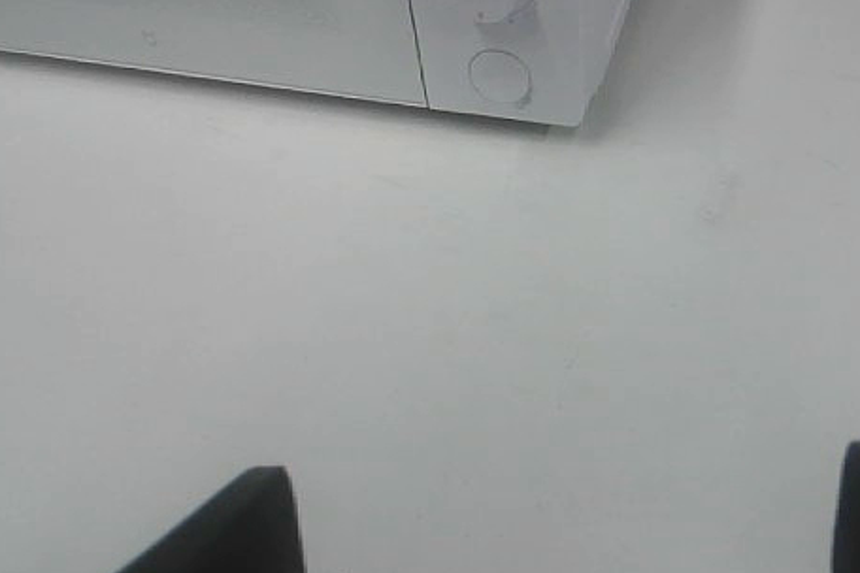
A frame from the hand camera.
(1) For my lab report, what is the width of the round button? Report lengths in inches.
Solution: 1.3 in
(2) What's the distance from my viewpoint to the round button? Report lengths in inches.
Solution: 20.5 in
